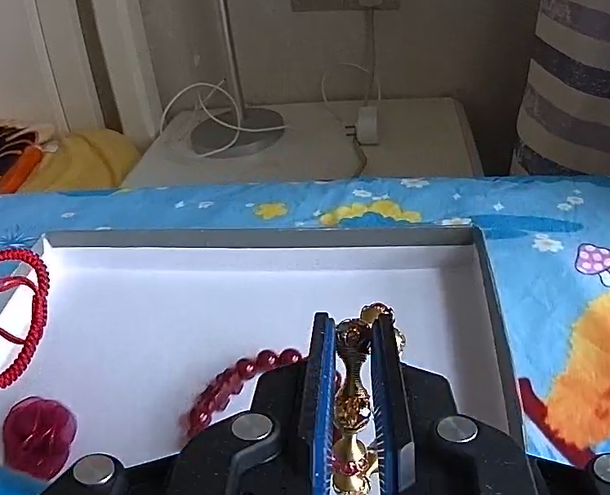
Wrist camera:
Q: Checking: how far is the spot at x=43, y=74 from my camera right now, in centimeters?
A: Around 84.0 cm
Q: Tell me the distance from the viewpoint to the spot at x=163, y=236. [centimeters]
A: Around 31.4 cm
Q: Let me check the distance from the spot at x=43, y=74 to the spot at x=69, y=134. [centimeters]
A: Around 13.4 cm
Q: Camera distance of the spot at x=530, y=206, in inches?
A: Around 13.1 in
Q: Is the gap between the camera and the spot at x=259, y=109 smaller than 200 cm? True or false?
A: True
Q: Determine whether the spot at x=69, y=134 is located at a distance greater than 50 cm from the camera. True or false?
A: True
